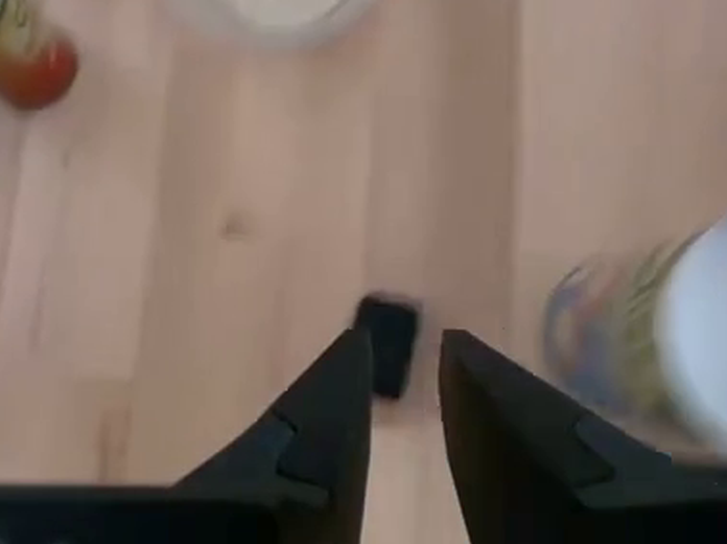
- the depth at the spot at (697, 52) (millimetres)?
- 279 mm
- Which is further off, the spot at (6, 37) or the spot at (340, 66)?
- the spot at (340, 66)
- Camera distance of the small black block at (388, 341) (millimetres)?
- 384 mm
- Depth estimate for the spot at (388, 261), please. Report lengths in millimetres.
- 413 mm
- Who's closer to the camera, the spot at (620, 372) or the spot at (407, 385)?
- the spot at (620, 372)
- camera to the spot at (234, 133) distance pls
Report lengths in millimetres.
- 415 mm
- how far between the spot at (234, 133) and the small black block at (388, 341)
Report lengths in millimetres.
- 176 mm
